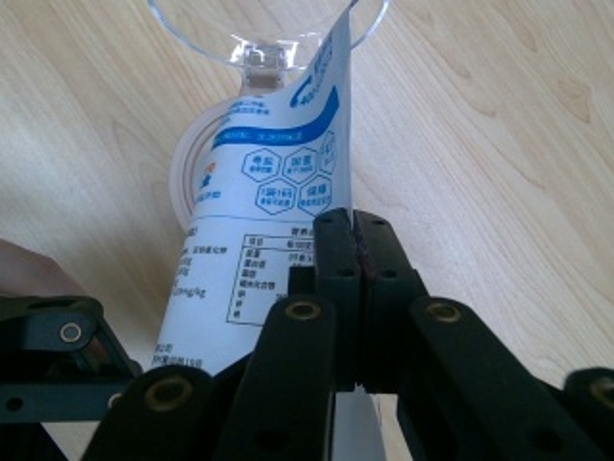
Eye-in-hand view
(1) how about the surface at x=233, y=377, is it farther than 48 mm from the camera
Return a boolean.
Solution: True
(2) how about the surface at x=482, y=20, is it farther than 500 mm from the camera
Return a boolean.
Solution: False
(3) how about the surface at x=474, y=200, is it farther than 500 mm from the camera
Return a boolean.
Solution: False
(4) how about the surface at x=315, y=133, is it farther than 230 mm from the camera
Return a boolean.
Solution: False
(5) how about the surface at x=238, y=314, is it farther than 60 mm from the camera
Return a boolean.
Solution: True
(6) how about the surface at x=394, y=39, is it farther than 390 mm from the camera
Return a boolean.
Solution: False
